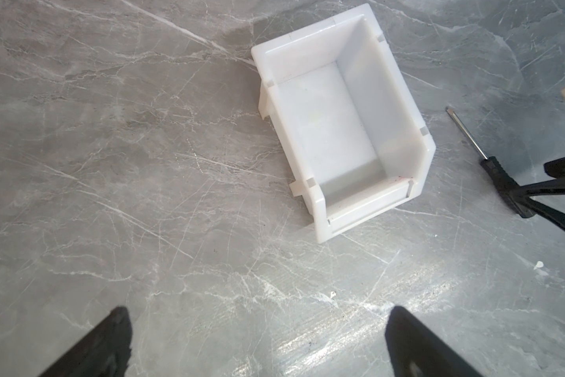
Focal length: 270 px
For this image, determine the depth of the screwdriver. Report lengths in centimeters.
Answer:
30.6
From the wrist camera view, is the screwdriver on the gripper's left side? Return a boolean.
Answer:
false
